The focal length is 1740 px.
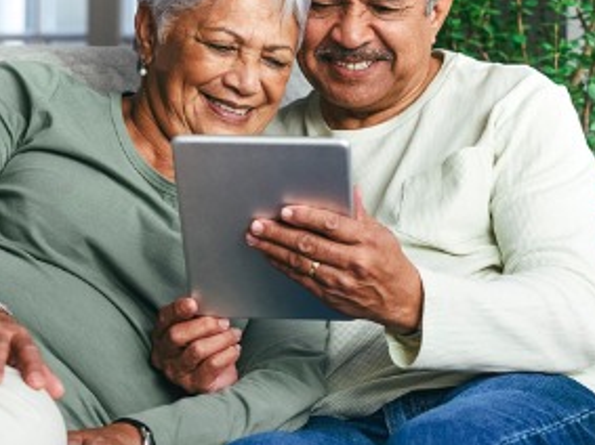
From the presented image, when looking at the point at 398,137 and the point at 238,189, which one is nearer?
the point at 238,189

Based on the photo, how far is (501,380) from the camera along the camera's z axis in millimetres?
2010

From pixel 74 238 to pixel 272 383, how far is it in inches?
11.3

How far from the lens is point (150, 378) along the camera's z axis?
201 centimetres

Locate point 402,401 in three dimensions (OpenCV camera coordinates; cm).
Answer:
(12, 21, 207)

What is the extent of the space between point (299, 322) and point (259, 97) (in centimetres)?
28

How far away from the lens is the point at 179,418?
1.89 metres

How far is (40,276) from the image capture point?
2.00m

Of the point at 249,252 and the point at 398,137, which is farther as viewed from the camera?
the point at 398,137

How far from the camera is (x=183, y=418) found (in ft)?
6.23

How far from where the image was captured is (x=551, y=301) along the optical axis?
1.99m

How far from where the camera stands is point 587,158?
2.15 metres

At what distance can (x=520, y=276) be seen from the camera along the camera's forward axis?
201cm

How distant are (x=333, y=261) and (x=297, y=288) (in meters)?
0.09

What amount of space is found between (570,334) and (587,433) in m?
0.11

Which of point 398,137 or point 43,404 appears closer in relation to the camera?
point 43,404

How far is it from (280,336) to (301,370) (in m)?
0.06

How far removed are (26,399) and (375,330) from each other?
0.61 m

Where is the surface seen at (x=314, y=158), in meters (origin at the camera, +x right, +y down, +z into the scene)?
(0.02, -0.06, 1.77)

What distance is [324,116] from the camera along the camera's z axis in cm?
233

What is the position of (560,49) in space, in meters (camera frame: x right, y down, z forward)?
(0.42, -0.28, 2.86)
